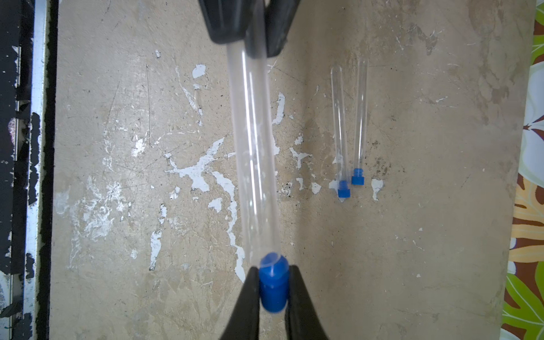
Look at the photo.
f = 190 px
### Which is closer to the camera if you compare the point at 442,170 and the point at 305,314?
the point at 305,314

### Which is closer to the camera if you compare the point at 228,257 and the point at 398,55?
the point at 228,257

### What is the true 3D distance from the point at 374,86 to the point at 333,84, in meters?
0.066 m

